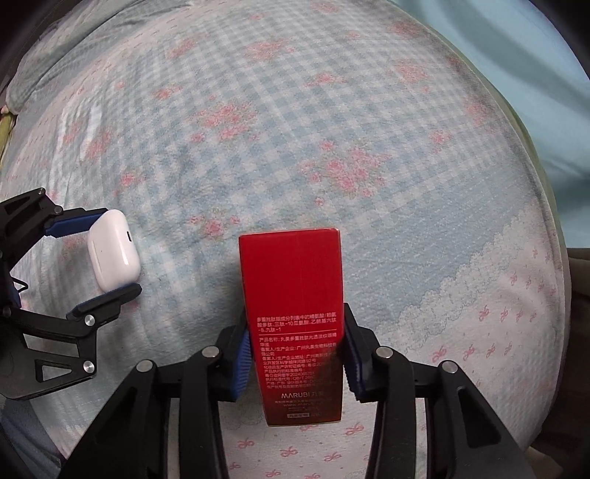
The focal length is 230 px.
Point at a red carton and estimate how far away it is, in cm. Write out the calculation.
Position in the image: (291, 272)
Endpoints: (249, 331), (343, 324)
Size in the image = √((343 - 249)² + (331 - 324)²) = 94 px
Physical size ≈ 4.0 cm
Distance = focal length × physical size / size in the image = 230 × 4.0 / 94 = 9.8 cm
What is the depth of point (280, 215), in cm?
14.9
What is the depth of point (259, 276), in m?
0.090
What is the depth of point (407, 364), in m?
0.067
